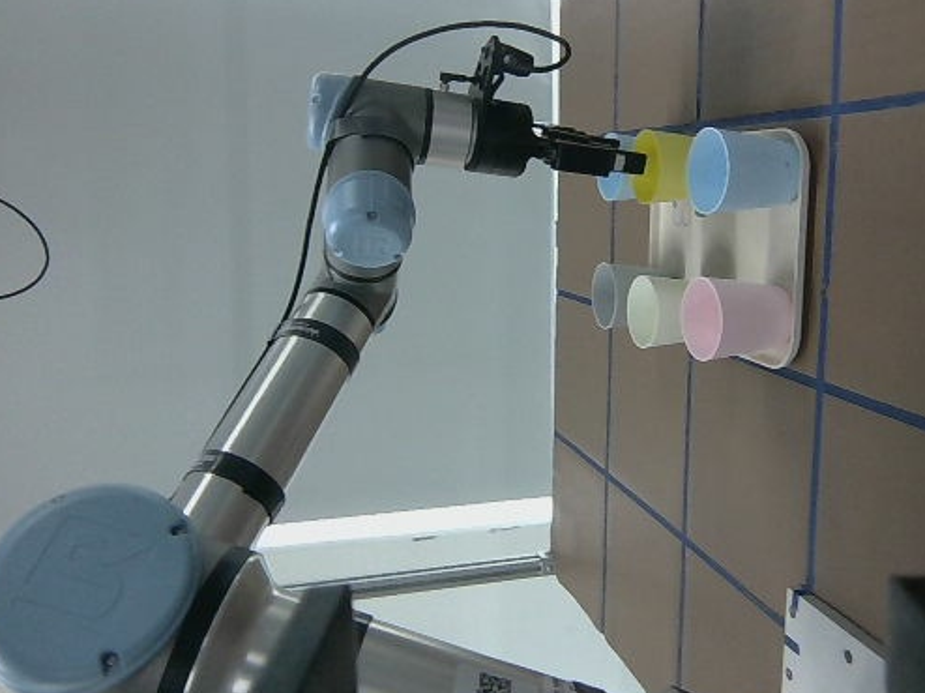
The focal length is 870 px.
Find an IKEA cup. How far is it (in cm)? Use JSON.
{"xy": [731, 317], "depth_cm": 75.9}
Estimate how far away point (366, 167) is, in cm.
73.3
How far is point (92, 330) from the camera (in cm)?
201.5
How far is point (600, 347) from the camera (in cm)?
126.7
